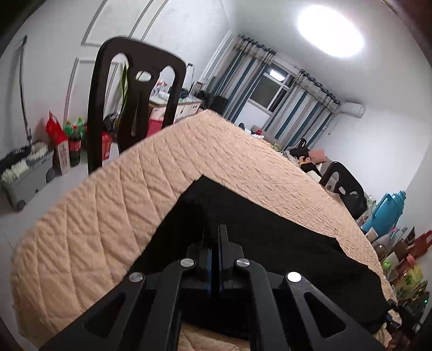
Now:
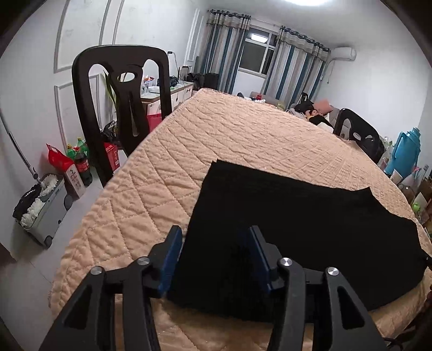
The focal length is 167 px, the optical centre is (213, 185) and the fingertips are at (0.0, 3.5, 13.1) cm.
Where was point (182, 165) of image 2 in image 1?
[167, 175]
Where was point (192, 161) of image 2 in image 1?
[176, 174]
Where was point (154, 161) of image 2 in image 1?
[144, 164]
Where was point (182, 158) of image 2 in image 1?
[169, 169]
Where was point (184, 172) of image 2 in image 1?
[166, 181]
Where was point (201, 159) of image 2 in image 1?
[185, 174]
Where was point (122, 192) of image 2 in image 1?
[108, 181]
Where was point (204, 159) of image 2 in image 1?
[188, 175]
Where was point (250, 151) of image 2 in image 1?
[232, 180]
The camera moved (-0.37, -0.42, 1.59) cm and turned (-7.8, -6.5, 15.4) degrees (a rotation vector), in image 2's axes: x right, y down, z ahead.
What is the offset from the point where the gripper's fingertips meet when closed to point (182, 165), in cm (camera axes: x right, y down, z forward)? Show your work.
Match in image 1: (167, 175)
Lens distortion: small
With the camera's turn undone = (167, 175) rotated by (7.8, 6.5, -15.4) degrees = (182, 163)
Parallax in y = 163 − 165 = -2 px, too small to triangulate
Depth by eye ≈ 18.5 cm
Right of the camera = (x − centre x) × depth ÷ focal length = (182 − 213) × 18.5 ÷ 167 = -3.4 cm
Down from the camera = (y − centre y) × depth ÷ focal length = (165 − 185) × 18.5 ÷ 167 = -2.2 cm
Offset = (right, down, depth) − fingertips = (-3.4, -2.2, 18.5) − (0.0, 3.5, 13.1) = (-3.4, -5.7, 5.4) cm
If I closed now, would that point be between the fingertips? no
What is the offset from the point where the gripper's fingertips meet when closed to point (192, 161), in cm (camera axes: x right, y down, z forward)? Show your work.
Match in image 1: (176, 174)
Lens distortion: small
With the camera's turn undone = (176, 174) rotated by (7.8, 6.5, -15.4) degrees = (190, 159)
Parallax in x = 190 − 192 = -2 px, too small to triangulate
Depth by eye ≈ 19.5 cm
Right of the camera = (x − centre x) × depth ÷ focal length = (192 − 213) × 19.5 ÷ 167 = -2.5 cm
Down from the camera = (y − centre y) × depth ÷ focal length = (161 − 185) × 19.5 ÷ 167 = -2.8 cm
Offset = (right, down, depth) − fingertips = (-2.5, -2.8, 19.5) − (0.0, 3.5, 13.1) = (-2.5, -6.3, 6.4) cm
If I closed now, would that point be between the fingertips? no
